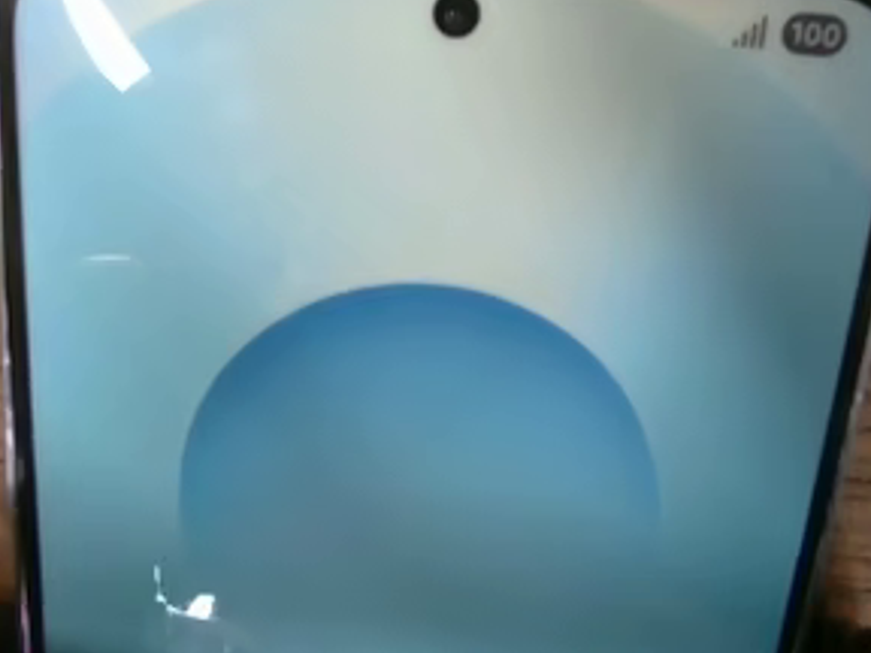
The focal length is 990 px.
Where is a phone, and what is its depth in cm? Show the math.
Location: (452, 188)
Edge pixels: (7, 388), (857, 388)
Span in the image = 857 - 7 = 850 px
Actual span ≈ 7.5 cm
Distance = focal length × actual span / span in the image = 990 × 7.5 / 850 = 8.7 cm
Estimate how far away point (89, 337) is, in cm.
8.5
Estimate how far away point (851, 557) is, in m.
0.094
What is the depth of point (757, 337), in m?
0.084
